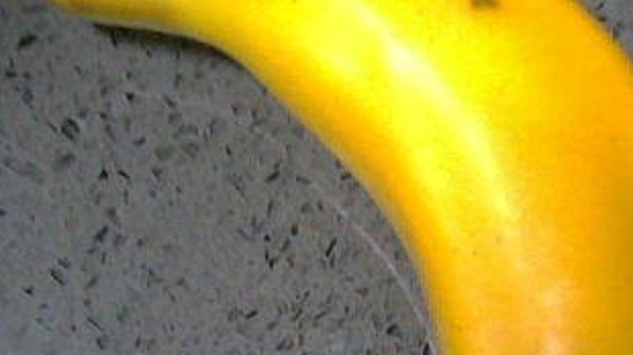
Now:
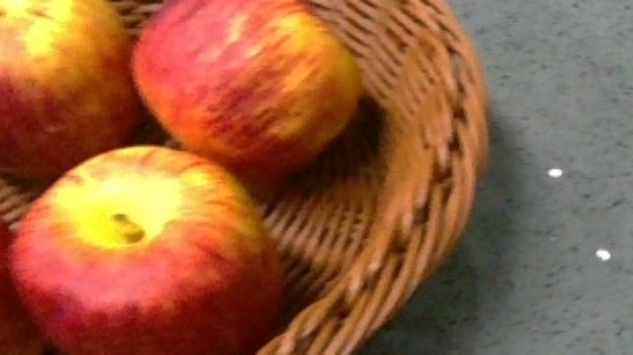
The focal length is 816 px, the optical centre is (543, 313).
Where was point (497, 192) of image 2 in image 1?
out of view
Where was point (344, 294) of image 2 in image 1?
out of view
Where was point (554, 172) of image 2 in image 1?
out of view
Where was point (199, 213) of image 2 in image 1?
out of view
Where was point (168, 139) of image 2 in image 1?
out of view
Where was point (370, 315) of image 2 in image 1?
out of view
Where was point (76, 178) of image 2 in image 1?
out of view
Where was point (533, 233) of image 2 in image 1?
out of view
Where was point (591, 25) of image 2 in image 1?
out of view
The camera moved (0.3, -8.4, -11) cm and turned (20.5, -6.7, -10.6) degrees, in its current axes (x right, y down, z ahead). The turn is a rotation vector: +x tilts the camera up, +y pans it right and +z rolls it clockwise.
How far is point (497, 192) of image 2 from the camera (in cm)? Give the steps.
In image 1: out of view, so can't triangulate
Depth by eye: about 33.7 cm
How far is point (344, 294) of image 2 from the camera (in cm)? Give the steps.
In image 1: out of view, so can't triangulate
Depth by eye: about 22.6 cm
